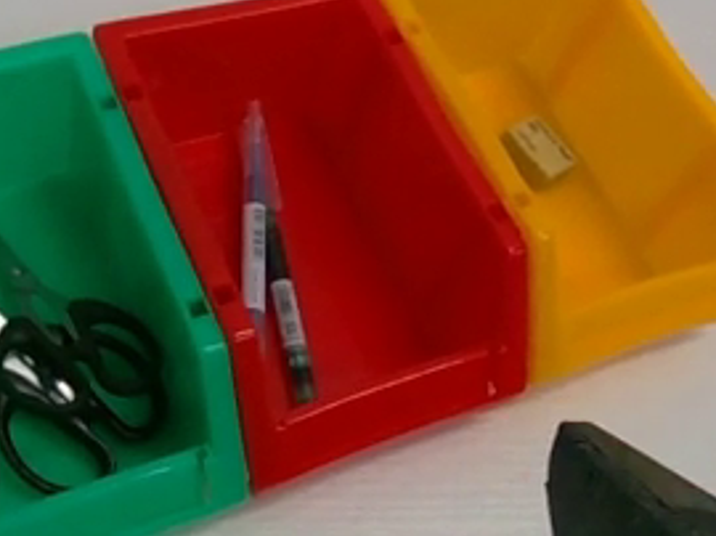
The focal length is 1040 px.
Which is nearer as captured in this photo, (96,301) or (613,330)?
(96,301)

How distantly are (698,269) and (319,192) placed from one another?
6.36 inches

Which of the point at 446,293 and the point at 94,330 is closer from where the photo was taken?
the point at 94,330

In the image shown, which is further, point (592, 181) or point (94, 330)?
point (592, 181)

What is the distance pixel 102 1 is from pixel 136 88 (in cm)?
14.6

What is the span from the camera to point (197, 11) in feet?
1.28

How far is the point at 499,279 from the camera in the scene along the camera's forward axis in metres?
0.38

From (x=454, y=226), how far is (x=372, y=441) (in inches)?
3.41

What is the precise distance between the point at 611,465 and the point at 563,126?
0.40 m

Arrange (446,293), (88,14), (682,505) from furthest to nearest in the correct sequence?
(88,14)
(446,293)
(682,505)

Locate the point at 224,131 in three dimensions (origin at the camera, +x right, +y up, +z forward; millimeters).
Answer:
(-58, 59, 451)

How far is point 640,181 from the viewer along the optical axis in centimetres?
47.4

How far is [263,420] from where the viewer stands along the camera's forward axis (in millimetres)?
340

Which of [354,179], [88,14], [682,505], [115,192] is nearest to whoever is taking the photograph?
[682,505]

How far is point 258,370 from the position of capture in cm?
33.3

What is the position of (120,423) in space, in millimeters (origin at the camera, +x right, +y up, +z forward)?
(-85, -56, 366)

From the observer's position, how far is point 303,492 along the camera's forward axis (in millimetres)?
393

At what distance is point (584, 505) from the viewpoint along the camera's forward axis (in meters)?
0.13

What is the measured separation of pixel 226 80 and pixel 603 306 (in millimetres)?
175

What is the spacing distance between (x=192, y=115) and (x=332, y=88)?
0.197 ft

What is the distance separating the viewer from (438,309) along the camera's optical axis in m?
0.42

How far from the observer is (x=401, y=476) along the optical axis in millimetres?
406

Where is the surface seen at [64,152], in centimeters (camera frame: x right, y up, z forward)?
(-11.5, 4.5, 40.3)
